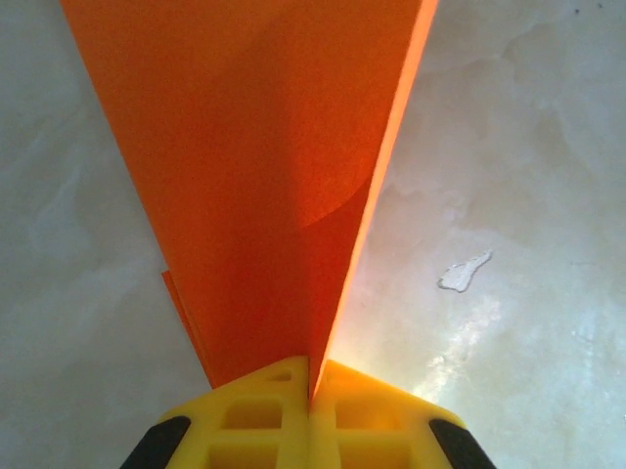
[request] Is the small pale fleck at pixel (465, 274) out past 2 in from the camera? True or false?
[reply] True.
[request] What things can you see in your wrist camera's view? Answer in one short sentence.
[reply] I can see a folded orange sheet, my yellow gripper fingers with dark parts at their sides, and a pale mottled surface with a small whitish patch.
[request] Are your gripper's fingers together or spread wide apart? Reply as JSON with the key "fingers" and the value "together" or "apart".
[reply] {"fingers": "together"}
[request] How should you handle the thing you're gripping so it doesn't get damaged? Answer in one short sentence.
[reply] Keep a light but steady grip and move slowly, so the thin orange sheet doesn't crease or tear.
